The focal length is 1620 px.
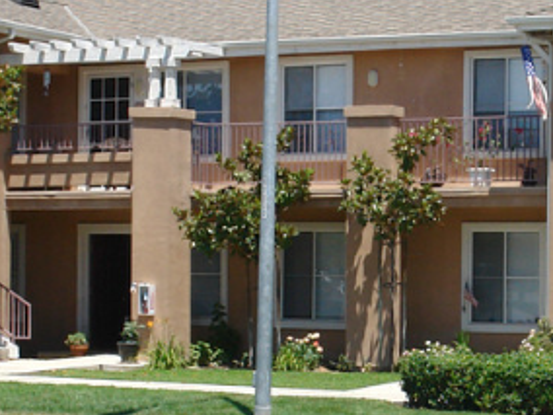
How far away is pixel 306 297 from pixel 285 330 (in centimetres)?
69

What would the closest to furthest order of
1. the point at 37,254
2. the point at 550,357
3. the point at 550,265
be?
the point at 550,357 < the point at 550,265 < the point at 37,254

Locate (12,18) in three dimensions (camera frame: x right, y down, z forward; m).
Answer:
(-4.73, -3.38, 28.72)

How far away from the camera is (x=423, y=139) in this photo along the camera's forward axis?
25.4m

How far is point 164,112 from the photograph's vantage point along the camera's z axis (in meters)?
26.7

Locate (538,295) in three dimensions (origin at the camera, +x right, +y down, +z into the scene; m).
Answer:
(4.25, 1.41, 27.01)

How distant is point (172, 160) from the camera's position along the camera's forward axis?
2686 cm

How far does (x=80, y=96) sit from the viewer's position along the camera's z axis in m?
29.5

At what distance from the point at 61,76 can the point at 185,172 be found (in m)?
3.98

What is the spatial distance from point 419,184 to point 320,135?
2469mm

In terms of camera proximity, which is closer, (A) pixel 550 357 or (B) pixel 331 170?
(A) pixel 550 357

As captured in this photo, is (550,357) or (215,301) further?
(215,301)

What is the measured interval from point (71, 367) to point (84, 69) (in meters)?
6.32

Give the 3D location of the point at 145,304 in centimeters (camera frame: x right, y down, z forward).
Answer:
(-214, 159, 2642)

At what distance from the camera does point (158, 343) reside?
86.6 ft

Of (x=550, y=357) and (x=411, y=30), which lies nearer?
(x=550, y=357)

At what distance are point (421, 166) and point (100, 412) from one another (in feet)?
29.3

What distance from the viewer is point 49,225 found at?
30.2 m

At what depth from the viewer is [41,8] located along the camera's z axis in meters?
31.1

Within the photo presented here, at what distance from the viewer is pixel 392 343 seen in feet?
86.2

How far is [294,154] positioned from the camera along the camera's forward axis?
2765cm

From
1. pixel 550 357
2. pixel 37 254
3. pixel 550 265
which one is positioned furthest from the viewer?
pixel 37 254

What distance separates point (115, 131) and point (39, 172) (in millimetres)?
1618
